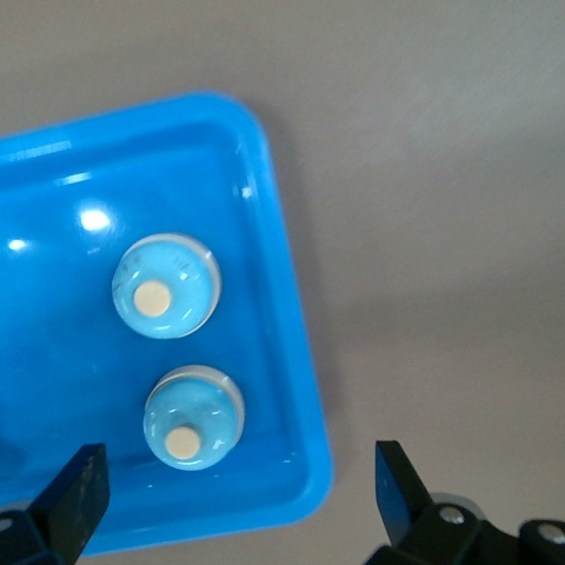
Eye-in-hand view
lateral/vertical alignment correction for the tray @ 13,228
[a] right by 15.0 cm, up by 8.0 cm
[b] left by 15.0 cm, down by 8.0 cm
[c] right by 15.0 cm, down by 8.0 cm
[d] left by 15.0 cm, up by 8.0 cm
d
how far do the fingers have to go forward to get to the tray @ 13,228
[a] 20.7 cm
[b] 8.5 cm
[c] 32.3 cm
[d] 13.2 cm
d
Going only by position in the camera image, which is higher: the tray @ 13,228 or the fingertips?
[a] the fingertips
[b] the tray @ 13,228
b
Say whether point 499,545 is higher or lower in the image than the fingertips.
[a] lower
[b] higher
a
